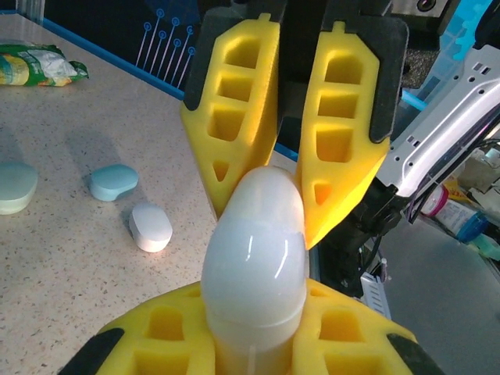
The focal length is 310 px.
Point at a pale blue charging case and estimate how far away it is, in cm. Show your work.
Pixel: (115, 181)
Opposite edges: (90, 190), (138, 174)
Size in pixels = √((138 − 90)² + (190 − 174)²) = 51 px
Real size ≈ 6.0 cm
Depth = focal length × real size ÷ size in pixels = 310 × 6.0 ÷ 51 = 36.5 cm
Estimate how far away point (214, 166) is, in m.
0.091
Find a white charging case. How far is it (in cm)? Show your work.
Pixel: (150, 224)
Opposite edges: (139, 205), (161, 250)
Size in pixels = √((161 − 139)² + (250 − 205)²) = 50 px
Real size ≈ 5.9 cm
Depth = focal length × real size ÷ size in pixels = 310 × 5.9 ÷ 50 = 36.6 cm
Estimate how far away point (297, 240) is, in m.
0.067
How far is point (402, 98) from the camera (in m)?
0.680
